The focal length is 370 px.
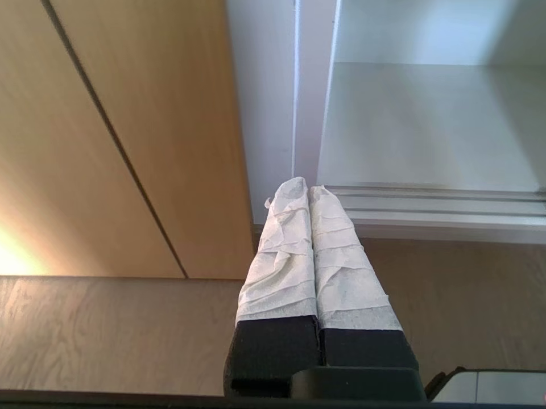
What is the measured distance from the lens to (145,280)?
812 millimetres

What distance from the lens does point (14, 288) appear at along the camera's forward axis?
80.9 cm

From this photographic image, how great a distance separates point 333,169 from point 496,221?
38.8cm

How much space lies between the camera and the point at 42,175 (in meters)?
0.51

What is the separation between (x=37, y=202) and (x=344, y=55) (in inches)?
37.32

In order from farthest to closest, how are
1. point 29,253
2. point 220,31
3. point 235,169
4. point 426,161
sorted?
point 426,161 → point 29,253 → point 235,169 → point 220,31

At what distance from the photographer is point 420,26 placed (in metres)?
1.08

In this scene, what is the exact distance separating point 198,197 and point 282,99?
193 millimetres

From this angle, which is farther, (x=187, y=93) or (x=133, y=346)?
(x=133, y=346)

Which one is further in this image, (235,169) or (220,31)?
(235,169)

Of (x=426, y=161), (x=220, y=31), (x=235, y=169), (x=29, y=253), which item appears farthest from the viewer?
(x=426, y=161)

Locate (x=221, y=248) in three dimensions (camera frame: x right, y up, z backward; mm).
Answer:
(-95, -82, -688)

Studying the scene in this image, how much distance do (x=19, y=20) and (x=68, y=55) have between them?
0.05 metres

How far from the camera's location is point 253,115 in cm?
57.7

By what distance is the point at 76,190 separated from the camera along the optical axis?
540 mm

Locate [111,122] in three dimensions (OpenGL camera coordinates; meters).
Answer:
(-0.189, 0.096, -0.434)

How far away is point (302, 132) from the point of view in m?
0.62

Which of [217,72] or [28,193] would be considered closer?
[217,72]

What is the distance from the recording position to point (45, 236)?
0.65 metres

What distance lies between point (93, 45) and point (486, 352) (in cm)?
85.3

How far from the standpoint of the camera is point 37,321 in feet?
2.53

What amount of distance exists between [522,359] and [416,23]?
2.950 feet

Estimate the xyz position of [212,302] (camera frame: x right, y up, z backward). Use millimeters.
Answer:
(-128, -211, -794)
